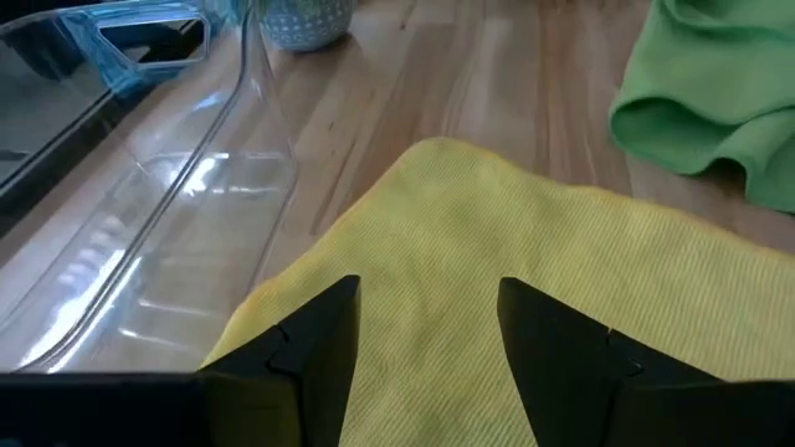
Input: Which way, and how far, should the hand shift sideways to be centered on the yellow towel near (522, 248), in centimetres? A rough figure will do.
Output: right 5 centimetres
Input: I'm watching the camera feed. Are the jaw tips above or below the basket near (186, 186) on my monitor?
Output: below
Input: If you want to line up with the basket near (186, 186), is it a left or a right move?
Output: left
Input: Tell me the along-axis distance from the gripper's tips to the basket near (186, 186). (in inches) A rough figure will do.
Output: 7 inches
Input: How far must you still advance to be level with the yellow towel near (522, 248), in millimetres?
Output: 90 millimetres
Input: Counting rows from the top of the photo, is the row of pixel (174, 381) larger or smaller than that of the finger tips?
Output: larger
